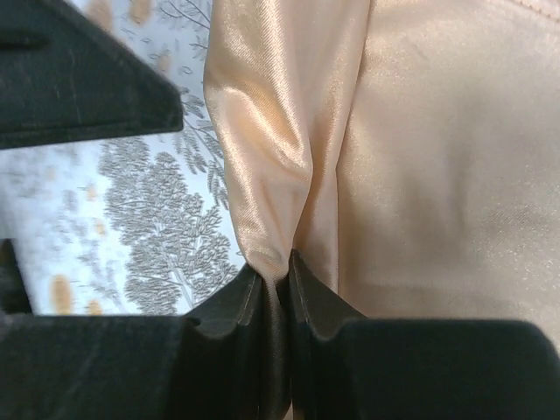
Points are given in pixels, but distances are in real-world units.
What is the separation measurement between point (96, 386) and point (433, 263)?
0.406 ft

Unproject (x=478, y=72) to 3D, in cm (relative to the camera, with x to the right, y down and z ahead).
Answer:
(6.9, -4.9, 11.8)

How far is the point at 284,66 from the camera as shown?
0.371 feet

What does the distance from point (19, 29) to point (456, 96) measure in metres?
0.130

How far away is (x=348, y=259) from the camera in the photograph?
14.7 centimetres

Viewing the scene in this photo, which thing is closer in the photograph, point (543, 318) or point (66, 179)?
point (543, 318)

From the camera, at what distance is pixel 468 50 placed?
120 mm

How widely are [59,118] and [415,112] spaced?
117mm

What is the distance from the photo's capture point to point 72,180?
277 millimetres

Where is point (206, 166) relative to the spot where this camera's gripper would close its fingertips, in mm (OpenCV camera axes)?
(-40, -46, 43)

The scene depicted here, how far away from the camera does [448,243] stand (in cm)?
12.6

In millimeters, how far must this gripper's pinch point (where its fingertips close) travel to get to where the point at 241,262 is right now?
38

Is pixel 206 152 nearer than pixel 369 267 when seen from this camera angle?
No

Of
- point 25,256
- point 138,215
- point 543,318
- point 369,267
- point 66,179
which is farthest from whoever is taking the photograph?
point 25,256

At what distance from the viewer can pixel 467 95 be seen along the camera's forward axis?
0.395ft

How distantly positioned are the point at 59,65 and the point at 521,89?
136 millimetres

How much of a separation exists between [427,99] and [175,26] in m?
0.154

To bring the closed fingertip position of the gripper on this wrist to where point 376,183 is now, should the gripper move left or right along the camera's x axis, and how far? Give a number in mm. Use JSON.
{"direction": "right", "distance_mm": 40}

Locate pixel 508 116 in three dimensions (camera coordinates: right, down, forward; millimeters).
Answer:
(77, -33, 114)

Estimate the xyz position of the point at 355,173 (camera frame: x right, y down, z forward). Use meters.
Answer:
(0.031, -0.017, 0.142)

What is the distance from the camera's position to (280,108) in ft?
0.381

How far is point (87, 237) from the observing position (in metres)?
0.268

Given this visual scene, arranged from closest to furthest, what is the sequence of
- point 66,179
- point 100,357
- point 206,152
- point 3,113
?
point 100,357
point 3,113
point 206,152
point 66,179

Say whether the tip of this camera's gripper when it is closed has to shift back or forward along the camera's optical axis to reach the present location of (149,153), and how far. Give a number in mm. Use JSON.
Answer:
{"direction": "forward", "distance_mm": 72}

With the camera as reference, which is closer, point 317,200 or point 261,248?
point 261,248

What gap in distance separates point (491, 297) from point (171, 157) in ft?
0.583

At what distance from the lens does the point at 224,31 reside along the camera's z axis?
0.378 feet
